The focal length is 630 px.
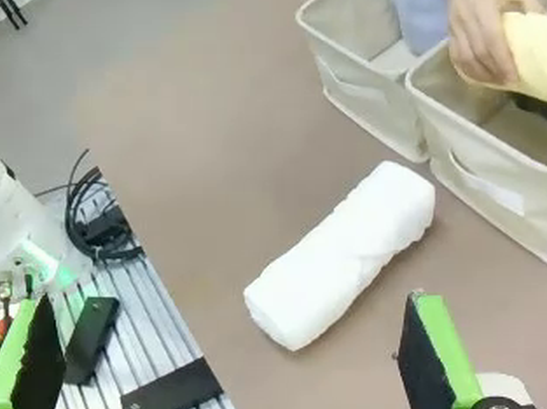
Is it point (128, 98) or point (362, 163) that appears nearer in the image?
point (362, 163)

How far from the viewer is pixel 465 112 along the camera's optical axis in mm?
711

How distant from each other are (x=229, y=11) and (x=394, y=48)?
0.387 meters

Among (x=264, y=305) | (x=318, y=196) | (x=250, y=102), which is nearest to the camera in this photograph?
(x=264, y=305)

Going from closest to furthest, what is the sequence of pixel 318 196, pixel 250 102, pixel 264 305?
pixel 264 305 < pixel 318 196 < pixel 250 102

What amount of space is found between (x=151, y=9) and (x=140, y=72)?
220.9cm

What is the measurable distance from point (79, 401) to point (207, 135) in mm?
441

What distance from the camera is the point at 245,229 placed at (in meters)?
0.783

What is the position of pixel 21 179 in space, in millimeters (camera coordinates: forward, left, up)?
(2593, 1083, 96)

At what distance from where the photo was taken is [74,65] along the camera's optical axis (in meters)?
3.084

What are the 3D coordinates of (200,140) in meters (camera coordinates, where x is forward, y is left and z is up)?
(0.929, 0.108, 0.094)

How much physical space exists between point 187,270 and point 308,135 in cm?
24.2

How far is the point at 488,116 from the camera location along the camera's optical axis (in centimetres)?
73.7

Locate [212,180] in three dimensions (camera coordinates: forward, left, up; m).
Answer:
(0.861, 0.083, 0.032)

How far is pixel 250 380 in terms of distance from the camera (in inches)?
25.41

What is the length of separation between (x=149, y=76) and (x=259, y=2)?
0.799 ft

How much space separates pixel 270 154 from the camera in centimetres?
85.3

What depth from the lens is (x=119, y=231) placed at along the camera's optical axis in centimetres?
105.2

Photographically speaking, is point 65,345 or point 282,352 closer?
point 282,352

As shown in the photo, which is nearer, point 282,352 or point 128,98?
point 282,352

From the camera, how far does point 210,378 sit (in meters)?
0.826

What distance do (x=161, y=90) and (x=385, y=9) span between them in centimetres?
41.2

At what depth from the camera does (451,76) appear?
671mm
